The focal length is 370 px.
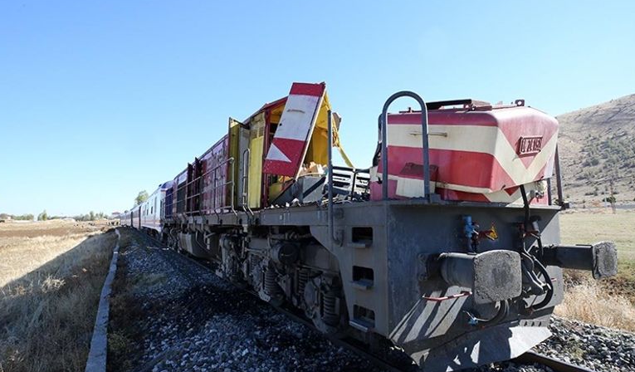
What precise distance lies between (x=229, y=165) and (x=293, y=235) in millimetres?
3387

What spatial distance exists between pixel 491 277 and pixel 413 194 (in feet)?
3.49

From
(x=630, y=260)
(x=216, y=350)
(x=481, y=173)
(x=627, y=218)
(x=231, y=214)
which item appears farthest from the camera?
(x=627, y=218)

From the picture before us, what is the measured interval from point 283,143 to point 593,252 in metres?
4.21

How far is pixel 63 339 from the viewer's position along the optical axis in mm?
5926

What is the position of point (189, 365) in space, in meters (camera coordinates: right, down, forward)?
(-1.60, 2.25, 4.66)

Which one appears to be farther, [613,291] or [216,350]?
[613,291]

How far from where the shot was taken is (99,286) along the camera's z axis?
390 inches

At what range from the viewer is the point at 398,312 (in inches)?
124

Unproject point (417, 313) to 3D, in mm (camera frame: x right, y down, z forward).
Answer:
(879, 1123, 3254)

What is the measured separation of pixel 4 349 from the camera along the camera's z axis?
5.40 meters

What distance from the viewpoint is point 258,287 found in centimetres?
637

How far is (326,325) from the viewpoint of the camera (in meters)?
4.39

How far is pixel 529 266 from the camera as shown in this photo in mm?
3798

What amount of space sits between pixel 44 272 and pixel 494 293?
17.2 meters

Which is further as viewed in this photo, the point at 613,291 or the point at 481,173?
the point at 613,291

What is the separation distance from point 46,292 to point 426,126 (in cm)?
1057

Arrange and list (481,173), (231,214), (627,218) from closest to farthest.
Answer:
(481,173)
(231,214)
(627,218)

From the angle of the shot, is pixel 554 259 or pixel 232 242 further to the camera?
pixel 232 242

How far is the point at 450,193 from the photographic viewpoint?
140 inches

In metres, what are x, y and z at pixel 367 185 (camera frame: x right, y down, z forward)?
(0.81, -0.01, 6.01)

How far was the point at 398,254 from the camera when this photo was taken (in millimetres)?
3172

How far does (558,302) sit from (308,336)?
126 inches
